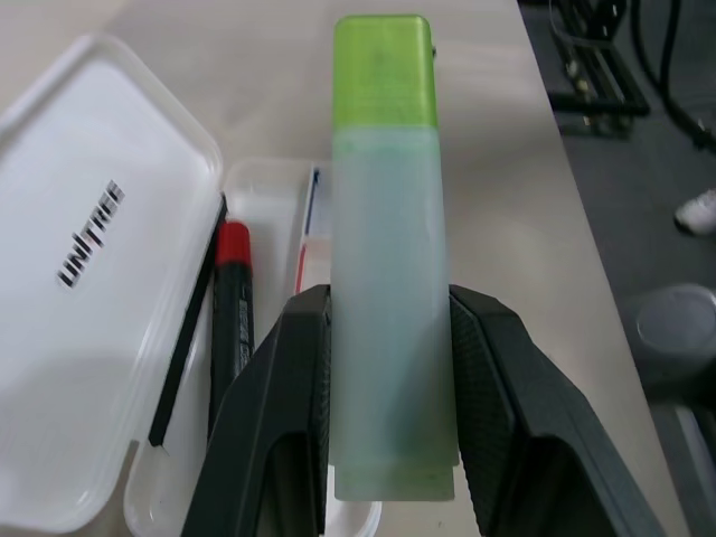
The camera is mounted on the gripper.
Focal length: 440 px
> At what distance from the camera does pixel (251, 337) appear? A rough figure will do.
20 centimetres
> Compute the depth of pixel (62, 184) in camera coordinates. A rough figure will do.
17 centimetres
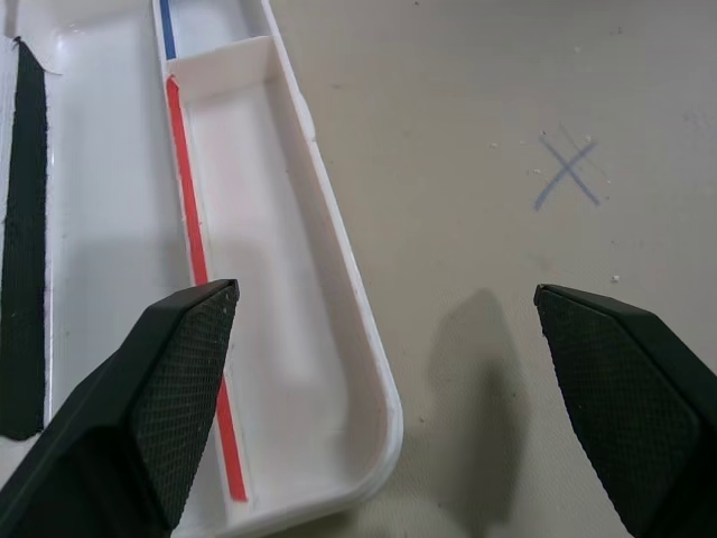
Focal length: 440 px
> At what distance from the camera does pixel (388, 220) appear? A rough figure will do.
13 centimetres
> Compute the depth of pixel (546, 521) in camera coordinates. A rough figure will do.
10 centimetres
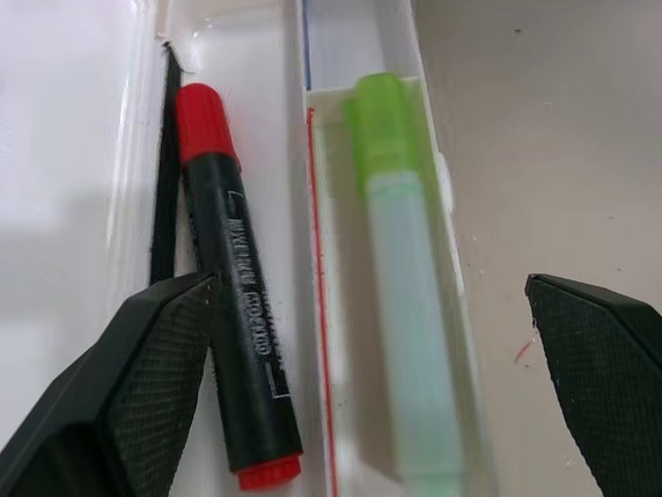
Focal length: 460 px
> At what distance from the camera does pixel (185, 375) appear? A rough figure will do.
8 centimetres
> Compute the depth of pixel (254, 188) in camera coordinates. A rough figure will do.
16 centimetres
